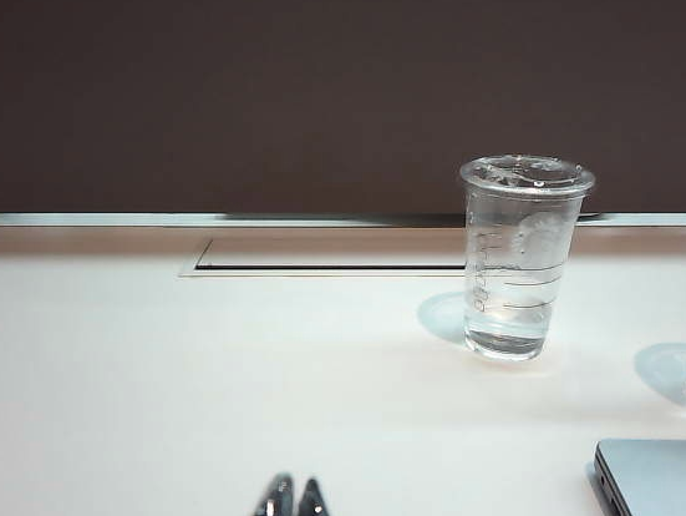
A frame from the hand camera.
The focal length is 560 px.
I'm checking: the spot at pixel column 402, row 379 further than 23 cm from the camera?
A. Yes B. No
A
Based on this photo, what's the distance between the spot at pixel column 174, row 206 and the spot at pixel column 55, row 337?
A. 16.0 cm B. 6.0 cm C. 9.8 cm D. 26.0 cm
D
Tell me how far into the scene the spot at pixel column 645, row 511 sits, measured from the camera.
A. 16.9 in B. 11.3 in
B
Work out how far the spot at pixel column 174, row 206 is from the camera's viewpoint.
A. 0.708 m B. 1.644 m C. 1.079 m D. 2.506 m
A
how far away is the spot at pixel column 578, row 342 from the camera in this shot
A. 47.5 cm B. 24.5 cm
A
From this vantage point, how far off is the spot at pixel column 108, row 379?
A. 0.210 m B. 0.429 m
B
